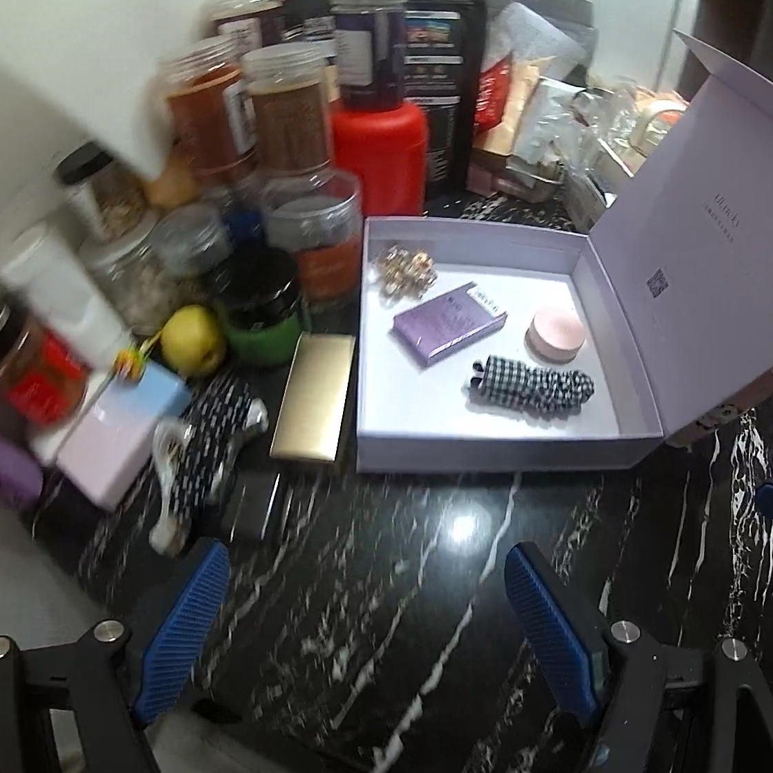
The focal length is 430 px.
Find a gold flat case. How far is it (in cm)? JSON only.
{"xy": [314, 396], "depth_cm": 29.3}
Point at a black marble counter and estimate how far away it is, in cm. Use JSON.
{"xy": [399, 564], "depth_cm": 27.6}
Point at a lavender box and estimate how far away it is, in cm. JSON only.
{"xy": [503, 450], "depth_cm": 26.9}
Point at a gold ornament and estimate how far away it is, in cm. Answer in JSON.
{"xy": [406, 272], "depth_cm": 36.3}
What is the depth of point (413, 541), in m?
0.28
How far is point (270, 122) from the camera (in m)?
0.24
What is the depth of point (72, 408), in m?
0.29
